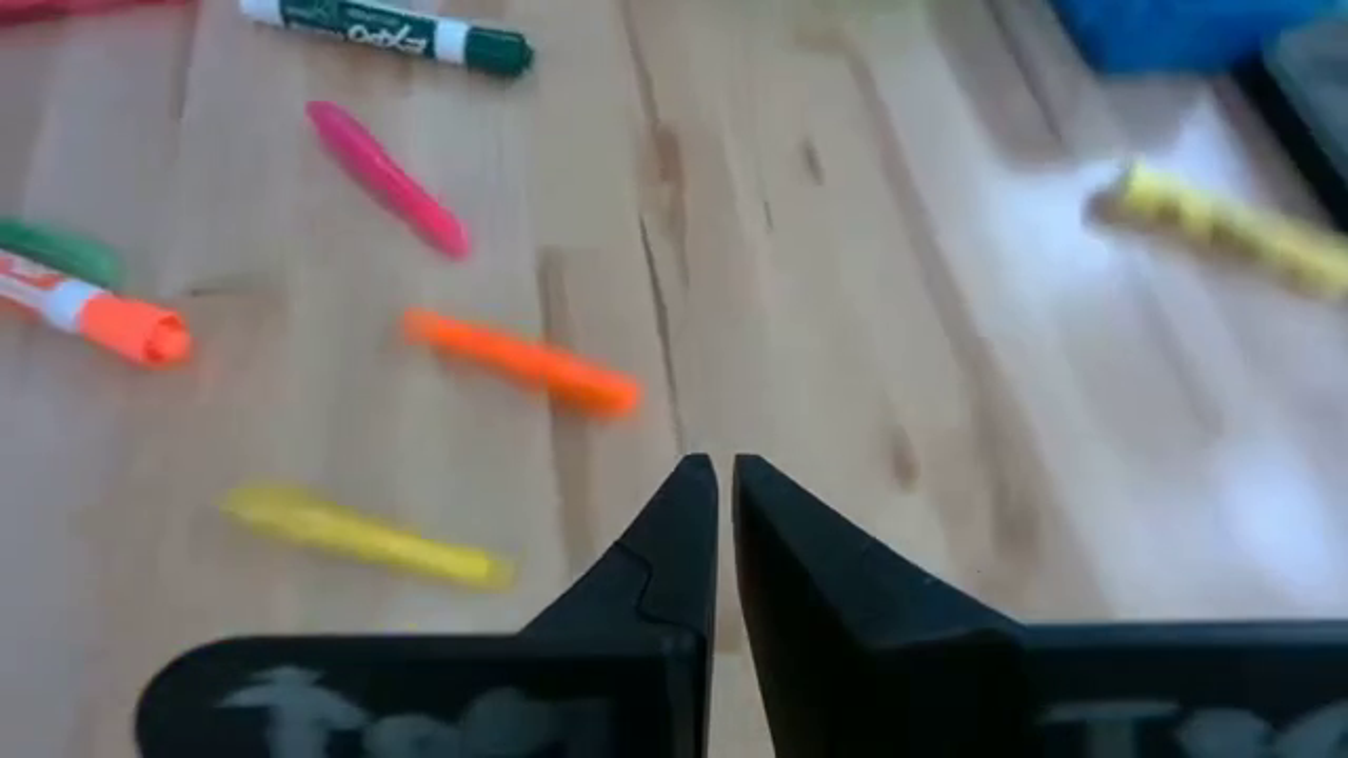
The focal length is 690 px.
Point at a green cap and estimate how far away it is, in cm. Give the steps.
Position in the image: (498, 53)
Opposite edges: (463, 47), (532, 57)
Apparent size = sqrt((532 - 463)**2 + (57 - 47)**2) = 70 px
Physical size ~ 2.9 cm
Distance = focal length * physical size / apparent size = 690 * 2.9 / 70 = 28.6 cm
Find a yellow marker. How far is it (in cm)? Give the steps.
Position in the image: (279, 508)
Opposite edges: (230, 493), (507, 586)
Apparent size = sqrt((507 - 230)**2 + (586 - 493)**2) = 292 px
Physical size ~ 8.9 cm
Distance = focal length * physical size / apparent size = 690 * 8.9 / 292 = 21.0 cm
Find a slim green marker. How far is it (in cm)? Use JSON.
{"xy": [437, 38], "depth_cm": 28.6}
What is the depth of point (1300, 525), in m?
0.273
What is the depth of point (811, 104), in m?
0.326
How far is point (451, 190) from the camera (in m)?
0.272
